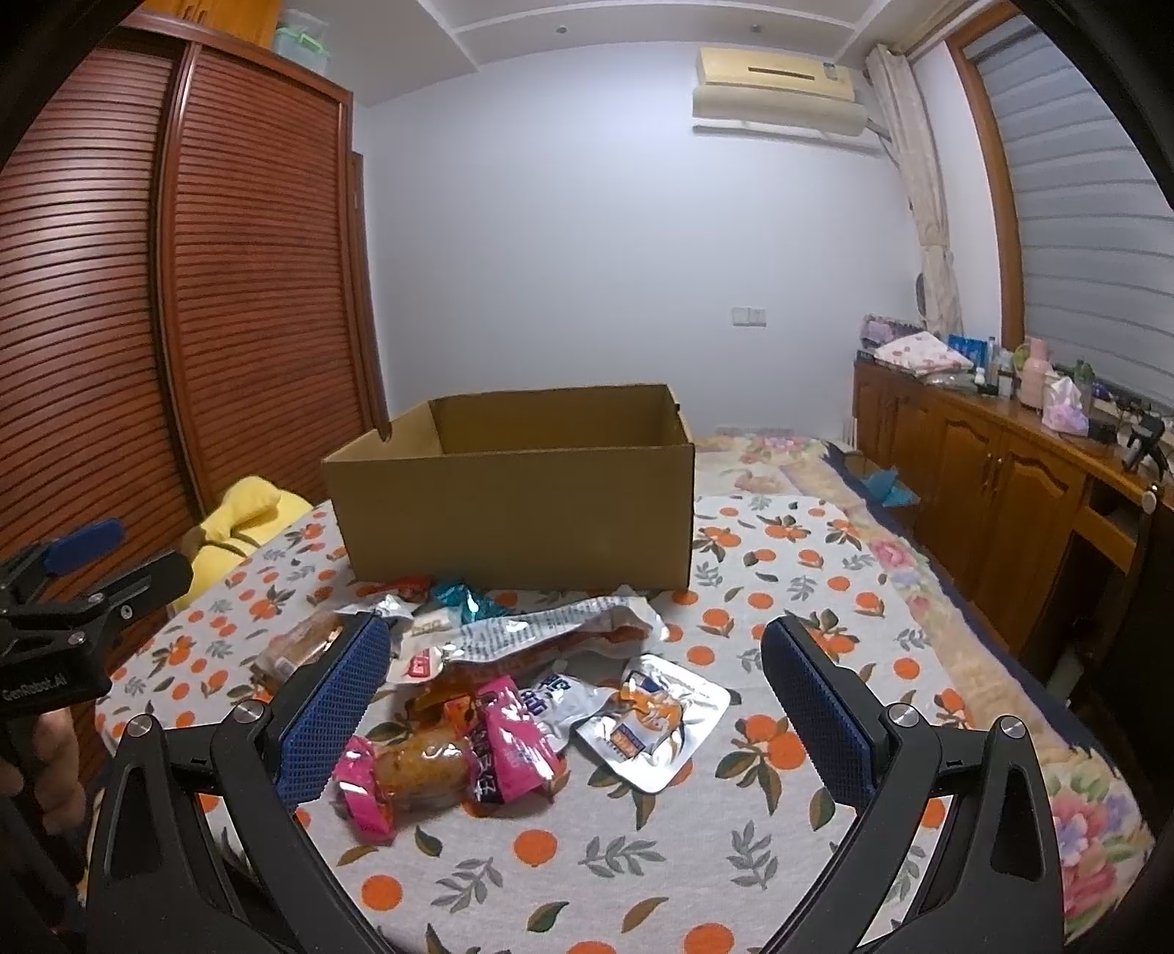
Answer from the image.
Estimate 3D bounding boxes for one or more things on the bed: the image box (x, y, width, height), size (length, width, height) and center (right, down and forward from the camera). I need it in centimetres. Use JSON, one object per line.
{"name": "pink snack package", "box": [468, 676, 93, 128], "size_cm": [6.2, 4.3, 3.0], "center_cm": [-4.4, 14.3, 20.3]}
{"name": "white snack packet", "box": [577, 655, 153, 139], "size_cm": [8.0, 5.9, 1.8], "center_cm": [3.9, 13.3, 22.7]}
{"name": "white snack packet", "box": [388, 587, 280, 98], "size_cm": [17.6, 5.1, 4.8], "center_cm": [-3.8, 10.9, 26.2]}

